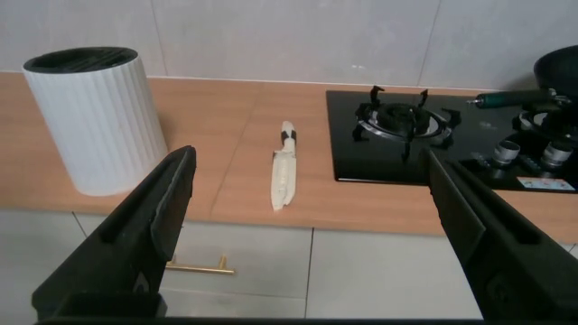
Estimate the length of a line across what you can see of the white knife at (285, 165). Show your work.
Real size ≈ 4.0 cm
Edge pixels: (273, 165), (295, 165)
Size in pixels = 295 - 273 = 22 px
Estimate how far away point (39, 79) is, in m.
0.356
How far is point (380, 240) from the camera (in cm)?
43.6
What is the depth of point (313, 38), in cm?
81.3
